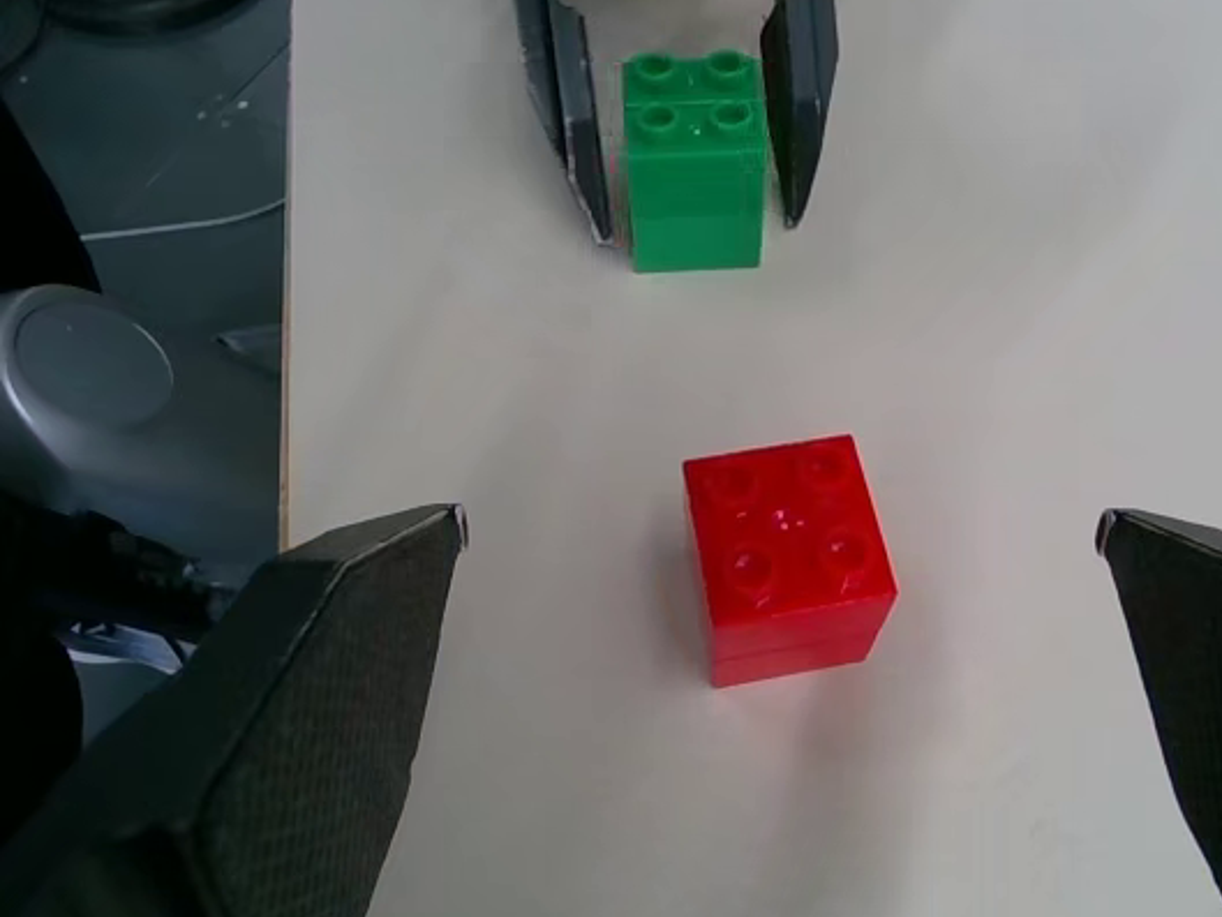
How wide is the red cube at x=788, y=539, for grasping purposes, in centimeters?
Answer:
Edge to edge, the red cube at x=788, y=539 spans 2.9 centimeters.
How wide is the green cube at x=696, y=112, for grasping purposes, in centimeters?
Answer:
Edge to edge, the green cube at x=696, y=112 spans 2.9 centimeters.
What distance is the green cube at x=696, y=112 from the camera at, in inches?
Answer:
In this image, the depth of the green cube at x=696, y=112 is roughly 7.6 inches.
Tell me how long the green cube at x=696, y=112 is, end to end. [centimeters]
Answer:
The actual length of the green cube at x=696, y=112 is close to 4.5 centimeters.
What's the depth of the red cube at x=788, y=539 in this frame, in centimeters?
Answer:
The red cube at x=788, y=539 sits 14.4 centimeters from the camera.
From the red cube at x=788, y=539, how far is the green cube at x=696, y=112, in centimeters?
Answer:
The segment joining the red cube at x=788, y=539 and the green cube at x=696, y=112 has a length of 10.0 centimeters.
